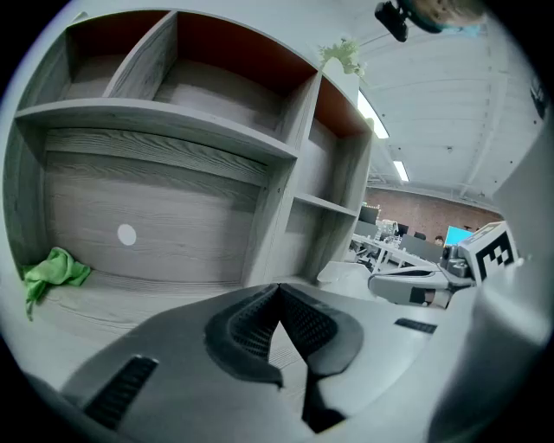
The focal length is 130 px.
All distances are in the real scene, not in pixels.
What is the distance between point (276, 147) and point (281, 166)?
6.1 centimetres

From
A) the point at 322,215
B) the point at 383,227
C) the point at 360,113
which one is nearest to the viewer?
the point at 360,113

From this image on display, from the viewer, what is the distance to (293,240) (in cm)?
42.2

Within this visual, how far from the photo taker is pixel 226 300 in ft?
0.238

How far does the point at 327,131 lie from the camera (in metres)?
0.376

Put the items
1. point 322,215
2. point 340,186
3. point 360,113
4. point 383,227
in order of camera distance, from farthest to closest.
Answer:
1. point 383,227
2. point 322,215
3. point 340,186
4. point 360,113

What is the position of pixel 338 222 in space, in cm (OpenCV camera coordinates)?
(19.7, 0.1, 39.9)

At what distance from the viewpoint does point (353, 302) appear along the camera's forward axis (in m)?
0.065

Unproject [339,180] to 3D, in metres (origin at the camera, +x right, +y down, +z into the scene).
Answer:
(0.211, -0.142, 0.404)

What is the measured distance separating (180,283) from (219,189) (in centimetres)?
25.6

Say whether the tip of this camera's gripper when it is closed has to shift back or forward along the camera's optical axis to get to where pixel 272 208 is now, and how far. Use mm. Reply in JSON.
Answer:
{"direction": "forward", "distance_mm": 141}

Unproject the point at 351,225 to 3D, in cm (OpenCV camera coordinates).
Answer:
(22.1, 0.9, 35.5)

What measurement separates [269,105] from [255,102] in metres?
0.038

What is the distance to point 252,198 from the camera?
0.316m

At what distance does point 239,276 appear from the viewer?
13.84 inches

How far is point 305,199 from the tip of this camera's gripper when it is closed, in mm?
161

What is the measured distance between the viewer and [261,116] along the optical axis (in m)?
0.269

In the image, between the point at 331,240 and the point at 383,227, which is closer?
the point at 331,240

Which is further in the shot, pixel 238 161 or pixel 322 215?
pixel 322 215

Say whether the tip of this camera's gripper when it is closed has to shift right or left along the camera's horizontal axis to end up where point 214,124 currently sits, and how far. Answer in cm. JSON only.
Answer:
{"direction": "left", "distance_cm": 8.7}

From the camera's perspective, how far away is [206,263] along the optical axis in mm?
297

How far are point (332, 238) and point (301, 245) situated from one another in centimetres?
10.8

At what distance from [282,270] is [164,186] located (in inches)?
16.05

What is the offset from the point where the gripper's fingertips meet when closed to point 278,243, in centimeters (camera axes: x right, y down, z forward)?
(-0.6, -1.5, 12.2)

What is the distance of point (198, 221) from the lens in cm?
26.9

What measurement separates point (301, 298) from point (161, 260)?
0.331 m
